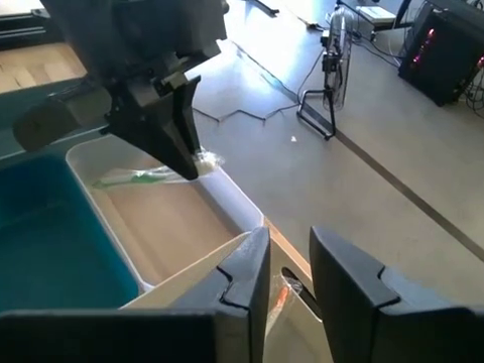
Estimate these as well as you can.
To be in line with the white bin at <170, 222>, the fingertips should slide 12 cm left.
To be in line with the teal bin at <27, 256>, the fingertips should slide 24 cm left.
The approach depth from the fingertips to the teal bin at <27, 256> is about 17 cm.
In camera coordinates, the white bin at <170, 222> has a depth of 37 cm.
